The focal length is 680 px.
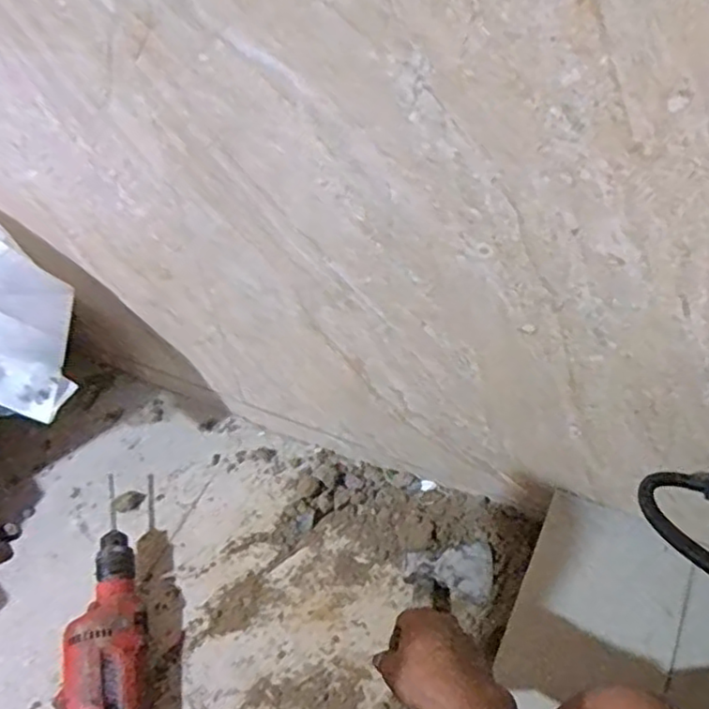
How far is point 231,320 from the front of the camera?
2.550 ft

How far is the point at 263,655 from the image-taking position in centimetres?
75.2

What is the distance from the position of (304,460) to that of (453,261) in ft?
1.42

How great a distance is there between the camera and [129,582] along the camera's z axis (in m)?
0.77

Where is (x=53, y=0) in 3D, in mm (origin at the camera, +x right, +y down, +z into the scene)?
(-215, -254, 564)

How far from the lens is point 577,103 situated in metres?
0.43

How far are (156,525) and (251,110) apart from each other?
52.8cm

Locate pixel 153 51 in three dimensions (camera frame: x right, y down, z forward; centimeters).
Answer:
(-14.5, -22.1, 55.8)

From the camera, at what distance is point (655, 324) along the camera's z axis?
1.688ft

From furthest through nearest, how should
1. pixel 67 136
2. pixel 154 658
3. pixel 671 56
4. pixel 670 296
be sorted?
pixel 154 658
pixel 67 136
pixel 670 296
pixel 671 56

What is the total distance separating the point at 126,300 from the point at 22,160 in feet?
0.56

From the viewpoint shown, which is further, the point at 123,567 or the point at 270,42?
the point at 123,567

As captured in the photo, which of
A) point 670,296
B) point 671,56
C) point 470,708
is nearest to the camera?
point 671,56

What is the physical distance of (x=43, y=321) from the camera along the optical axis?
777mm

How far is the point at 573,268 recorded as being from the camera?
20.26 inches

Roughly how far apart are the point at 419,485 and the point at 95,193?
47.8 cm

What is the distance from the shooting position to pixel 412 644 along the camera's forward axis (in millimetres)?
522

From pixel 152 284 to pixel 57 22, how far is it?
0.920ft

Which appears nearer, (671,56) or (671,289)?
(671,56)

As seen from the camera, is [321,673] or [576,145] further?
[321,673]

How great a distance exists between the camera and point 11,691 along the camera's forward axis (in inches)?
29.66

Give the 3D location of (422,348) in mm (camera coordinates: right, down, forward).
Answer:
(68, -4, 660)

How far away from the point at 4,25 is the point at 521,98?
1.400 ft
